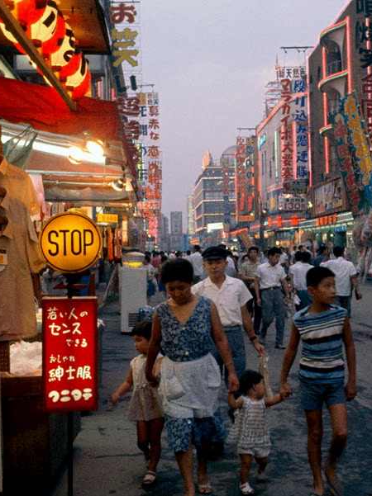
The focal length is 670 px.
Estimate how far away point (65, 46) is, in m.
5.152
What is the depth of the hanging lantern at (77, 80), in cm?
581.6
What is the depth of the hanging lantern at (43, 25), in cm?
458.2
